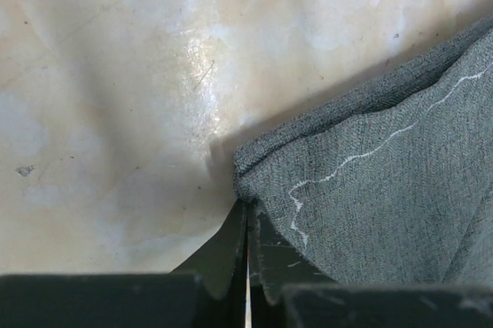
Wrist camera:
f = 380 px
The gap from the gripper tips to the cloth at pixel x=406, y=181 is around 3.6 inches.
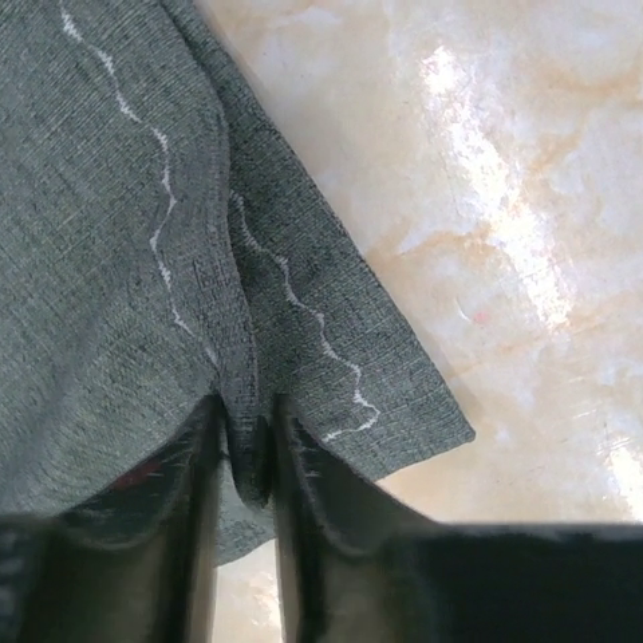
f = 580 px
The gap from the gripper tips to the cloth at pixel x=23, y=247 is around 3.2 inches.
